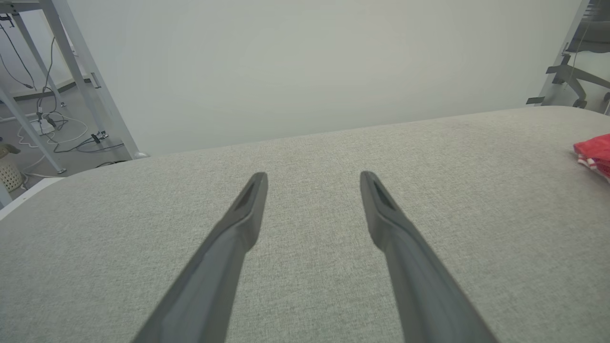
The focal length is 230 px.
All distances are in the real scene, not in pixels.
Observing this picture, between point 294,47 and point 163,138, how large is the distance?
0.412 meters

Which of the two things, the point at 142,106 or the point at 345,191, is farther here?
the point at 142,106

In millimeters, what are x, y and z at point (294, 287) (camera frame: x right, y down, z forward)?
(-8, 95, 176)

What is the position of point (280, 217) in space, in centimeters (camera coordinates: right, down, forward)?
(-2.4, 5.5, 23.3)

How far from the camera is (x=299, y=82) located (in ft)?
1.862

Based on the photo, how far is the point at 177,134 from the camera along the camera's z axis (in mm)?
606

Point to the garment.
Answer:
(594, 151)

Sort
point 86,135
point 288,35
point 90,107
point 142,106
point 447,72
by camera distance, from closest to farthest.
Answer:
point 288,35 → point 142,106 → point 447,72 → point 90,107 → point 86,135

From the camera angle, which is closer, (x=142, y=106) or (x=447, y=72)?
(x=142, y=106)

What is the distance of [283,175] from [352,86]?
0.393 meters

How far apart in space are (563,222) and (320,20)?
50.9cm

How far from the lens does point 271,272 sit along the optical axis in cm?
18.6

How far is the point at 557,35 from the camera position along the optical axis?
1.894ft

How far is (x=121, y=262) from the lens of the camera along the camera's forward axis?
202mm

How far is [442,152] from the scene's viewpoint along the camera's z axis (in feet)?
1.035

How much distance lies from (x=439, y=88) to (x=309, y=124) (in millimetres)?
366

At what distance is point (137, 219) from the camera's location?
24.5cm

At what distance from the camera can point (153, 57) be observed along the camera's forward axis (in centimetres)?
49.4
